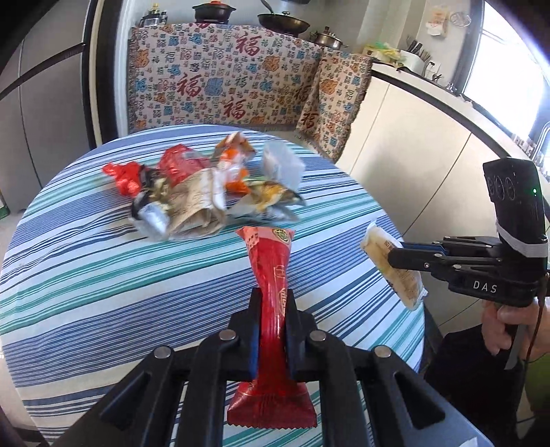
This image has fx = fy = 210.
**Question:** How far is the spot at x=307, y=282 to the striped tablecloth at x=102, y=275 (centimetres)? Leave out the unit.
**Answer:** 20

**Question:** How far is the spot at x=141, y=344 to the long red wrapper at x=271, y=275 (centimetres)? Leave out the unit.
**Answer:** 12

**Question:** How far is the spot at x=141, y=129 to the spot at x=114, y=119 (centimetres)? Leave out the unit.
**Answer:** 15

**Question:** How far is the spot at x=284, y=156 to the spot at x=366, y=104 (centimetres)? Leave out the unit.
**Answer:** 77

**Question:** The striped tablecloth at x=102, y=275 is how far from the camera (centimetres)? Leave out the unit.
**Answer:** 15

**Question:** Does the spot at x=141, y=344 appear deeper in the image than the spot at x=284, y=156?
**Answer:** no

